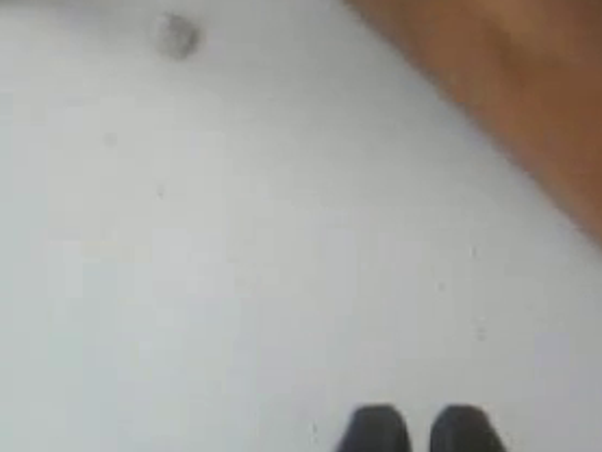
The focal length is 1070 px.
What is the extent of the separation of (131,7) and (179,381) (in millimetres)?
165

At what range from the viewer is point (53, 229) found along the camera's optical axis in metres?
0.411

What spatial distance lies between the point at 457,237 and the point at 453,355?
0.043 meters

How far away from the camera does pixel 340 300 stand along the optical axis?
369mm

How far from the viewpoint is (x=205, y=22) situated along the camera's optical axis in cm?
43.6

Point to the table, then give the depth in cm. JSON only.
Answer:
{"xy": [29, 394], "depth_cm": 38.3}

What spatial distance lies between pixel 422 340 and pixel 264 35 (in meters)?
0.145

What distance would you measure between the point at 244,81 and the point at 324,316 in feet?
0.346

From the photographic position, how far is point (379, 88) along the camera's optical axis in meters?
0.403

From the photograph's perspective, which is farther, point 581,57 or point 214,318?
point 214,318

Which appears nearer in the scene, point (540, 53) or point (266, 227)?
point (540, 53)

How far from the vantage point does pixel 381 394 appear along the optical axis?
0.352 m

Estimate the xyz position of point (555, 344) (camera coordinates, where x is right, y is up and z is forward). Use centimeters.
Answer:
(8.3, -3.9, 34.5)

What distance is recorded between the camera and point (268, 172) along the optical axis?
0.398 metres

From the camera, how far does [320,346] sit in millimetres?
364

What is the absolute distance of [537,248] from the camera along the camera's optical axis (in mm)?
360

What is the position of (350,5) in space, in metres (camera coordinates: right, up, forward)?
(0.019, 0.084, 0.408)

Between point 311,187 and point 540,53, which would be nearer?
point 540,53
